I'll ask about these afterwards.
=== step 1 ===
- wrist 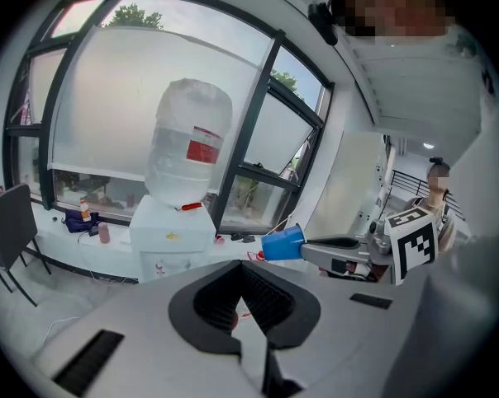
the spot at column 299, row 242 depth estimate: 0.19 m.
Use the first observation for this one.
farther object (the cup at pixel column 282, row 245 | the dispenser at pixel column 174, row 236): The dispenser.
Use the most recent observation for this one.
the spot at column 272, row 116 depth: 1.06 m.
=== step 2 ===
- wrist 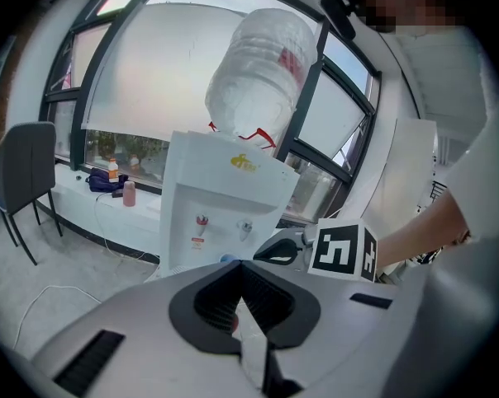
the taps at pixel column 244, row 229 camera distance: 0.29 m.
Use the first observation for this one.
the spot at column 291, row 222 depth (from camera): 1.52 m.
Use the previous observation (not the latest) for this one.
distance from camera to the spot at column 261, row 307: 0.08 m.
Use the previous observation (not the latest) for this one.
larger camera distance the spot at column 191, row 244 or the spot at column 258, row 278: The spot at column 191, row 244.
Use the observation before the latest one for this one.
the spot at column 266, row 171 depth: 1.21 m.
